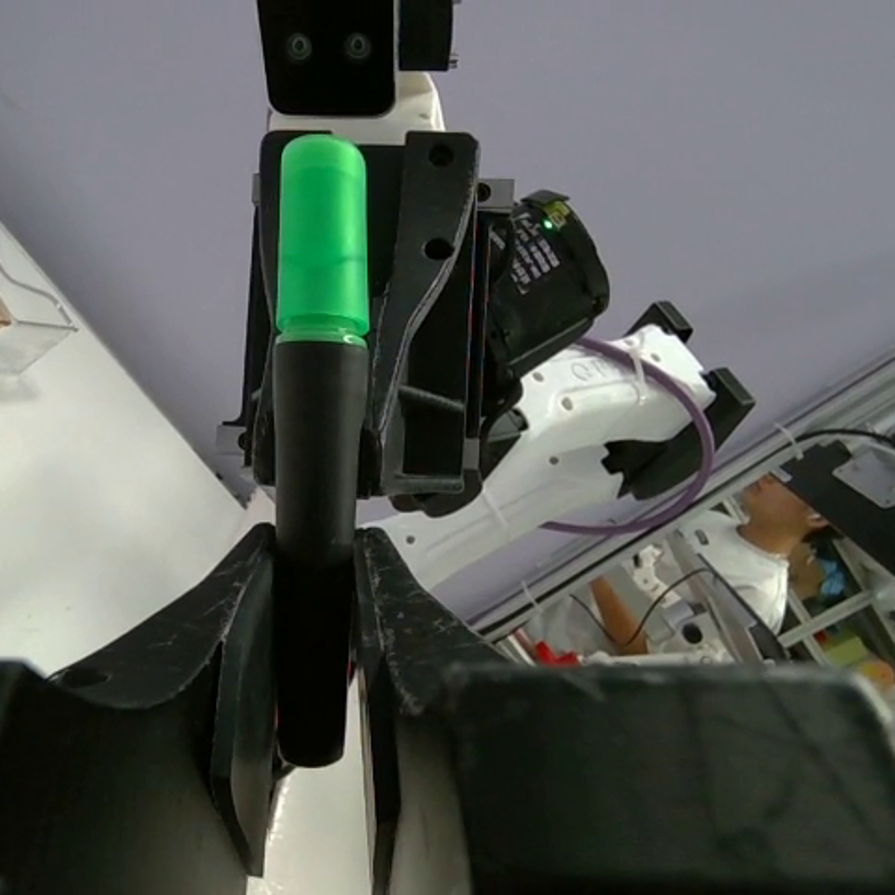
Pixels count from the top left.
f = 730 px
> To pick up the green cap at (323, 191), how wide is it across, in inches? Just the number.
0.6
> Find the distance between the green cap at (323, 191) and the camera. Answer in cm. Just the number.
12.4
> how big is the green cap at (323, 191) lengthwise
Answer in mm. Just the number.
35
